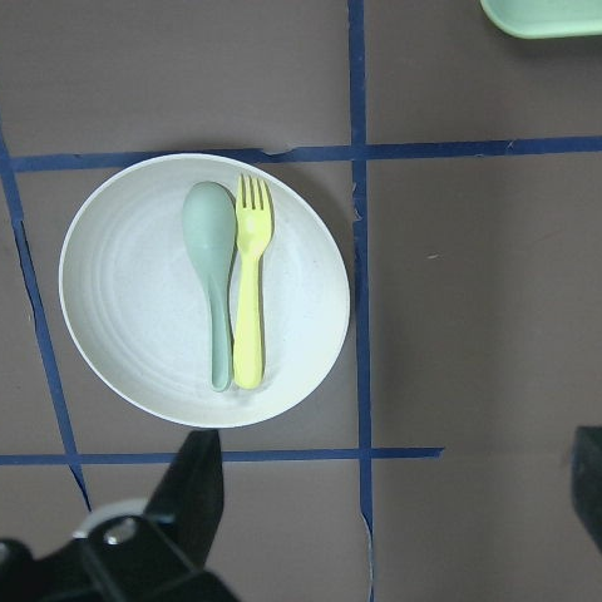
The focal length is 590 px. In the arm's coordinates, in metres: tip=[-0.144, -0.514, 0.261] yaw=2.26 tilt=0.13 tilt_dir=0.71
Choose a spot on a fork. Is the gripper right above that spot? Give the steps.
Fork: at (252, 201)
Going straight down, the gripper lands at: (377, 228)
Gap right in the image ≈ -0.082 m
Gap up in the image ≈ 0.023 m
Image right, in the arm's axes = (cos(yaw), sin(yaw)) = (cos(2.26), sin(2.26)) = (-0.636, 0.772)
Image up, in the arm's axes = (-sin(yaw), cos(yaw)) = (-0.772, -0.636)
Move = gap right * image right + gap up * image up = -0.082 * (-0.636, 0.772) + 0.023 * (-0.772, -0.636) = (0.034, -0.078) m
Goal = tip + move = (-0.144, -0.514) + (0.034, -0.078) = (-0.110, -0.592) m
Length of the move = sqrt(0.034^2 + (-0.078)^2) = 0.085 m
Lined up (within 0.02 m)? 0.085 >= 0.02, so no
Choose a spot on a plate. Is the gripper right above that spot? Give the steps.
Plate: at (131, 291)
Going straight down, the gripper lands at: (377, 228)
Gap right in the image ≈ -0.178 m
Gap up in the image ≈ -0.043 m
Image right, in the arm's axes = (cos(yaw), sin(yaw)) = (cos(2.26), sin(2.26)) = (-0.636, 0.772)
Image up, in the arm's axes = (-sin(yaw), cos(yaw)) = (-0.772, -0.636)
Move = gap right * image right + gap up * image up = -0.178 * (-0.636, 0.772) + (-0.043) * (-0.772, -0.636) = (0.146, -0.110) m
Goal = tip + move = (-0.144, -0.514) + (0.146, -0.110) = (0.002, -0.624) m
Length of the move = sqrt(0.146^2 + (-0.110)^2) = 0.183 m
Lined up (within 0.02 m)? 0.183 >= 0.02, so no
